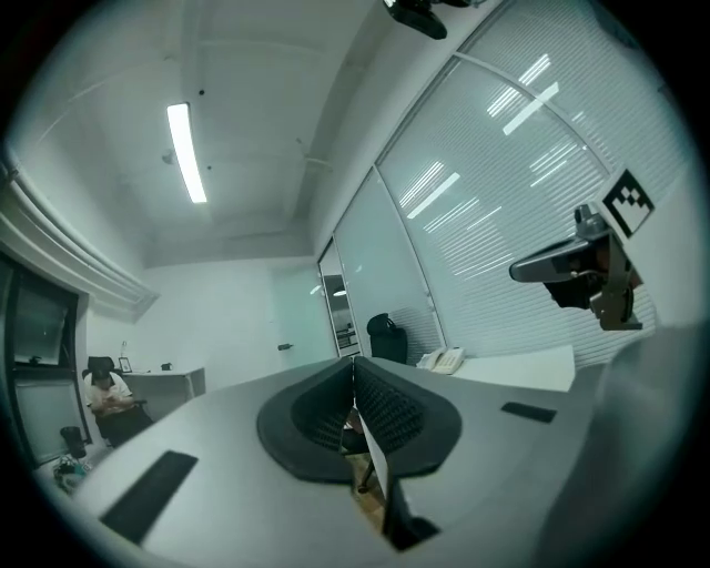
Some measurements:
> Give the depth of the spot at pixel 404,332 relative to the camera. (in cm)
108
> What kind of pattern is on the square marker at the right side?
A blocky black-and-white pattern
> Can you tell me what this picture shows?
A fisheye view from a gripper shows a white-walled office with glass partitions, a desk phone, dark chairs and a person sitting in the far left corner.
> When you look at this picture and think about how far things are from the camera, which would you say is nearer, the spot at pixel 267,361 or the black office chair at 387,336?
black office chair at 387,336
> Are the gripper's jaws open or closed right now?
They look closed
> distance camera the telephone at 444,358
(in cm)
80
